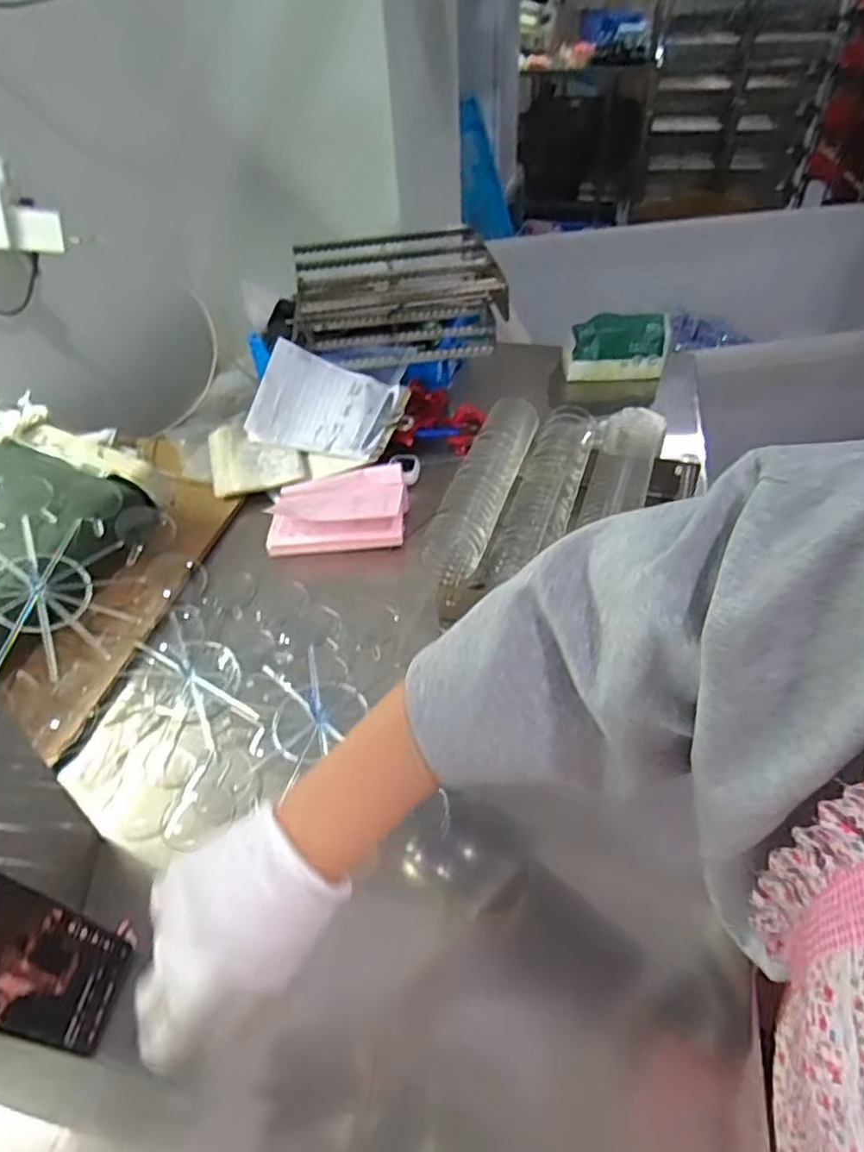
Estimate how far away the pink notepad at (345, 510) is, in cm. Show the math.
Endpoints: (271, 516), (409, 503)
Real size ≈ 18.6 cm
Size in pixels = sqrt((409 - 271)^2 + (516 - 503)^2) = 139 px
Focal length ≈ 680 px
Depth = focal length * real size / size in pixels = 680 * 18.6 / 139 = 91.0 cm
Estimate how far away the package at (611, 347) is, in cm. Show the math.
Endpoints: (564, 349), (668, 349)
Real size ≈ 17.9 cm
Size in pixels = 668 - 564 = 104 px
Depth = focal length * real size / size in pixels = 680 * 17.9 / 104 = 117.0 cm
